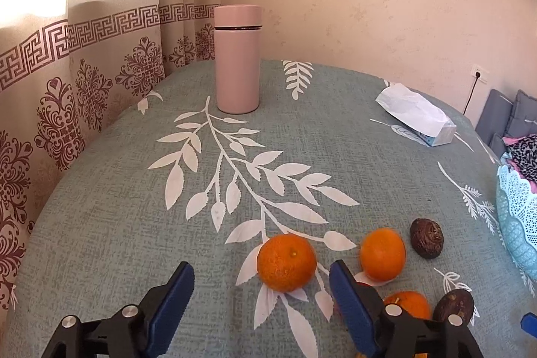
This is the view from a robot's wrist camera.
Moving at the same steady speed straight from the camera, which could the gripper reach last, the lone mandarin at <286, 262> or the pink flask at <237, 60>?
The pink flask
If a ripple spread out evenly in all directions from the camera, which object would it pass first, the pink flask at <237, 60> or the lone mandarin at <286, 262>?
The lone mandarin
